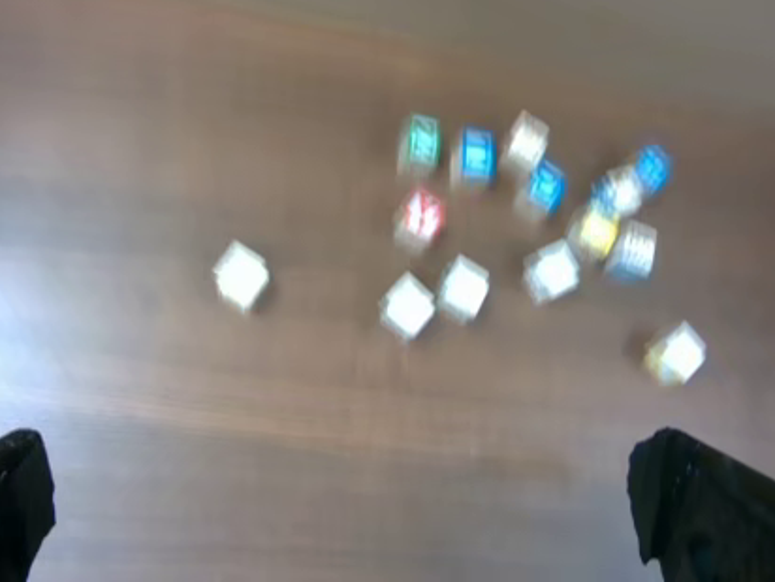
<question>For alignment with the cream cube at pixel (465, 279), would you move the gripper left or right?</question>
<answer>My answer: right.</answer>
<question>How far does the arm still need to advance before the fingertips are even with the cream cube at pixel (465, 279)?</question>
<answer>0.366 m or so.</answer>
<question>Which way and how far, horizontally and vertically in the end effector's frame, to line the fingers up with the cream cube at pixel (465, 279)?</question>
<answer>The gripper should go 0.092 m to the right and 0.173 m down.</answer>
